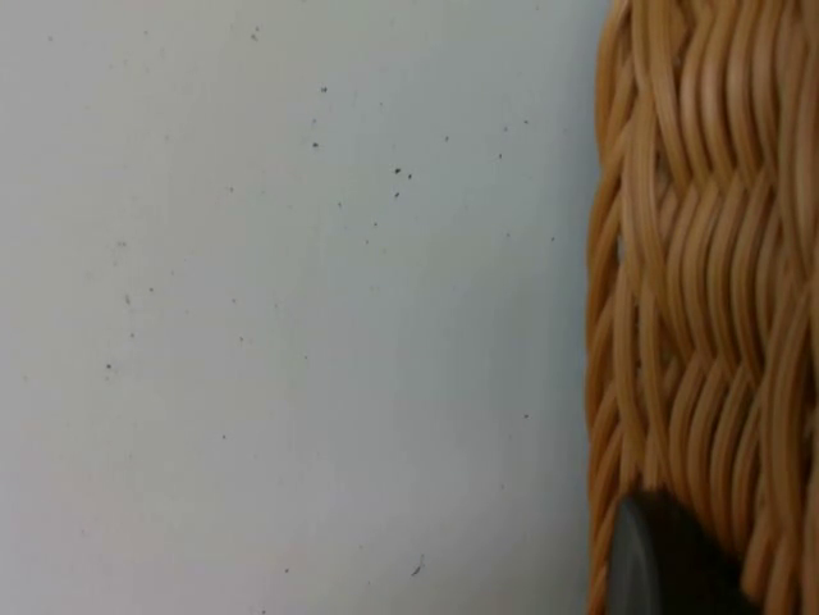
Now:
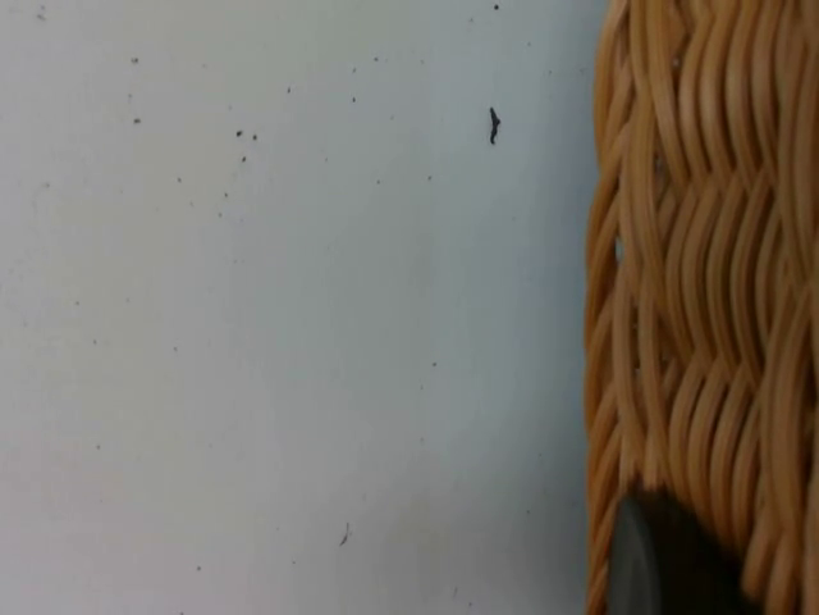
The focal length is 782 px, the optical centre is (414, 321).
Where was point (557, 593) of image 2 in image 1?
out of view
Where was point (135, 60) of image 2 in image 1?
[325, 89]
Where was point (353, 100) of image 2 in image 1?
[503, 156]
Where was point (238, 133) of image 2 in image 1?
[399, 170]
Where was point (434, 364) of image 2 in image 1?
[528, 416]
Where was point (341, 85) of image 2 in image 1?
[495, 140]
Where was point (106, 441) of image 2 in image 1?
[233, 433]
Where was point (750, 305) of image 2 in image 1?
moved
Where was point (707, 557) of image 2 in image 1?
on the gripper
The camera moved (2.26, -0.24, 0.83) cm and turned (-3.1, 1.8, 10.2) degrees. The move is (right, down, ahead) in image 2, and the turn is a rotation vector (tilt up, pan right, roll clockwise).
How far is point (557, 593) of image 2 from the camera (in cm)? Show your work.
In image 1: out of view, so can't triangulate
Depth by eye: about 24.8 cm
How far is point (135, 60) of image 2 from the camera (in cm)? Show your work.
In image 1: (325, 89)
Lens distortion: small
Corrected for the turn = (325, 89) rotated by (3.1, -1.8, -10.2) degrees = (254, 63)
Disparity in x = 254 - 135 = 119 px
Pixels from centre = 254 - 414 = -160 px
Depth = (focal length * move right - pixels from centre * move ahead) / disparity = (782 * 2.26 - (-160) * 0.83) / 119 = (1767.32 - (-132.8)) / 119 = 1900.12 / 119 = 16.0 cm
